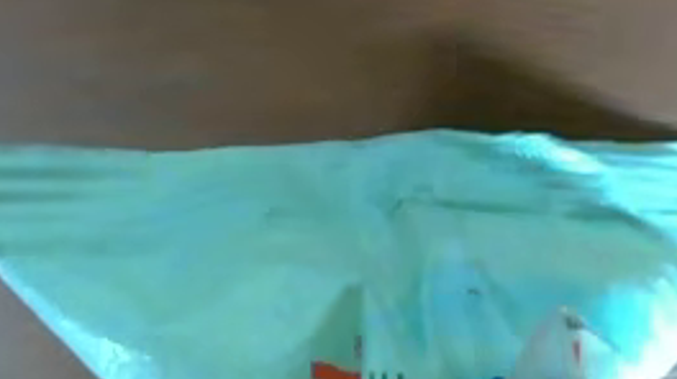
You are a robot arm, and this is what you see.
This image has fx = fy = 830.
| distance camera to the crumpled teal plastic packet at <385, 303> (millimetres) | 82 |
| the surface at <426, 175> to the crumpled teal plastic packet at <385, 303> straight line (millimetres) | 21 |
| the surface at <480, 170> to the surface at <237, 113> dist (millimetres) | 31 |
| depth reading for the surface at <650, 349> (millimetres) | 88 |
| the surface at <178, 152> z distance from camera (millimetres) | 105 |
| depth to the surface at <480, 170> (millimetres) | 97 |
